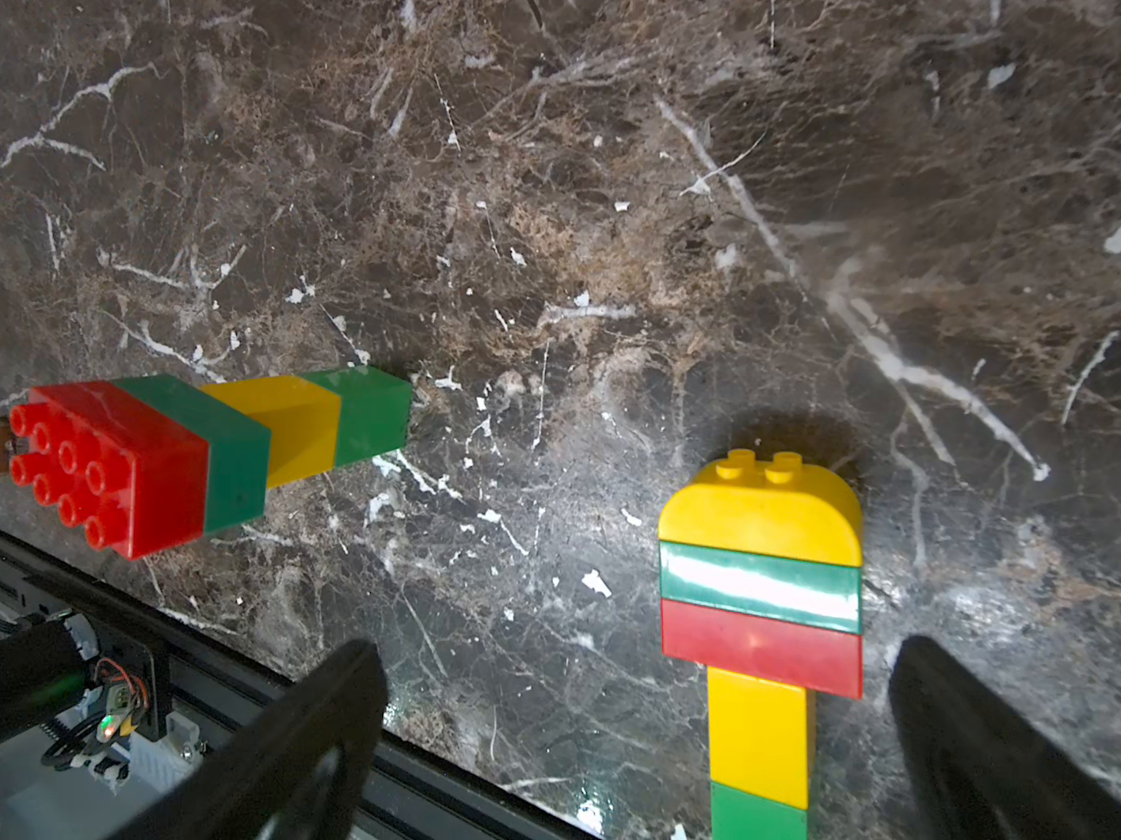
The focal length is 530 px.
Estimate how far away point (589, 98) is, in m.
0.210
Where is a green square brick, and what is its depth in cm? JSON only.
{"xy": [236, 437], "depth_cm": 17.8}
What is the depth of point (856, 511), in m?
0.168
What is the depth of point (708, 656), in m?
0.177
